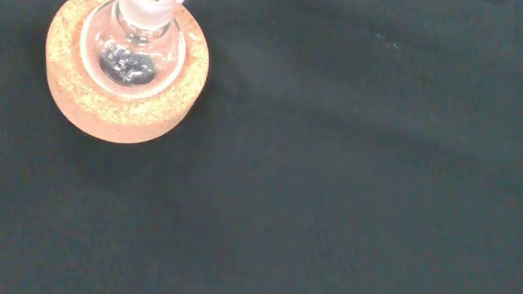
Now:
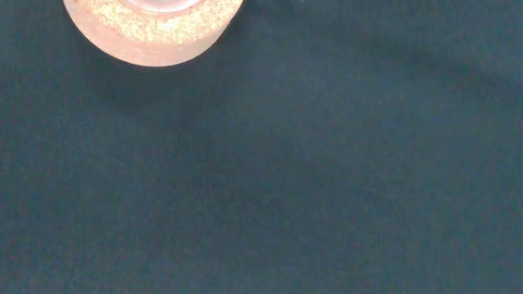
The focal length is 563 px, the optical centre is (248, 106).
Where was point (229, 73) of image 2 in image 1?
[194, 146]
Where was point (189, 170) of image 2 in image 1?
[160, 234]
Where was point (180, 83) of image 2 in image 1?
[151, 157]
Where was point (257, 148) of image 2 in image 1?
[219, 212]
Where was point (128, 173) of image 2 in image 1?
[106, 238]
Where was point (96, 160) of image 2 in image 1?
[77, 228]
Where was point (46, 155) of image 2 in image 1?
[33, 225]
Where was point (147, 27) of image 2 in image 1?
[121, 112]
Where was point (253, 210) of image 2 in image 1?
[217, 268]
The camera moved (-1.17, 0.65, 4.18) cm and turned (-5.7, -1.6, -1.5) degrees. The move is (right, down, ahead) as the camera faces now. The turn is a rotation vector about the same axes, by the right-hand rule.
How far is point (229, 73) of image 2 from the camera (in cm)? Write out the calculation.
Same point in image 1: (194, 146)
Lens distortion: small
Corrected for the turn = (194, 146) rotated by (5.7, 1.6, 1.5) degrees = (210, 89)
Parallax in x = 210 - 229 = -19 px
Pixels from centre = 210 - 248 = -38 px
Depth = (focal length * move right - pixels from centre * move ahead) / parallax = (563 * (-1.17) - (-38) * 4.18) / (-19) = (-658.71 - (-158.84)) / (-19) = -499.87 / (-19) = 26.3 cm
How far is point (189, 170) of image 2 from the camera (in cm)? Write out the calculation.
Same point in image 1: (160, 234)
Lens distortion: small
Corrected for the turn = (160, 234) rotated by (5.7, 1.6, 1.5) degrees = (175, 174)
Parallax in x = 175 - 189 = -14 px
Pixels from centre = 175 - 248 = -73 px
Depth = (focal length * move right - pixels from centre * move ahead) / parallax = (563 * (-1.17) - (-73) * 4.18) / (-14) = (-658.71 - (-305.14)) / (-14) = -353.57 / (-14) = 25.3 cm
